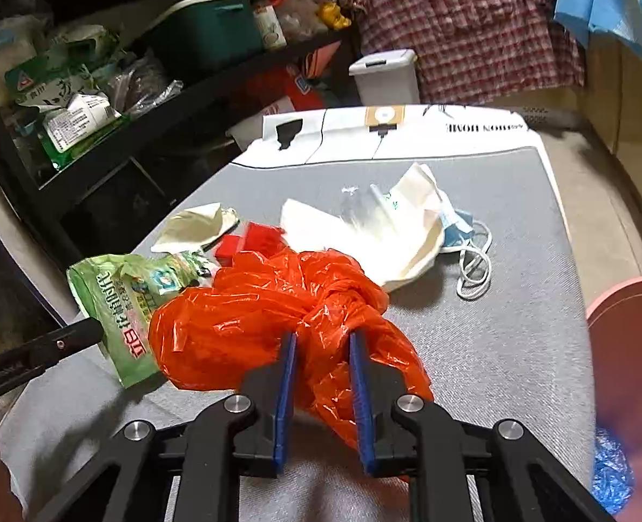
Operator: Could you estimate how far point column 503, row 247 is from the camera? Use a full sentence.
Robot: Measured from the camera, point column 503, row 247 is 22.0 cm away.
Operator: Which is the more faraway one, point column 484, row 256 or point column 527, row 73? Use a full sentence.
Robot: Checking point column 484, row 256 against point column 527, row 73, the farther from the camera turns out to be point column 527, row 73.
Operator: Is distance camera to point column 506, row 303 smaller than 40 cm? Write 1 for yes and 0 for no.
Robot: 1
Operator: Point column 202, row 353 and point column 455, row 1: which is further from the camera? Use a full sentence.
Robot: Of the pair point column 202, row 353 and point column 455, row 1, the one farther out is point column 455, row 1.
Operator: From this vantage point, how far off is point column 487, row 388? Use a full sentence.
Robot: The distance between the lens and point column 487, row 388 is 15.1 cm.
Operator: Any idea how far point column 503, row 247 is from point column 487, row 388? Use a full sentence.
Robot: Point column 503, row 247 and point column 487, row 388 are 11.4 cm apart.
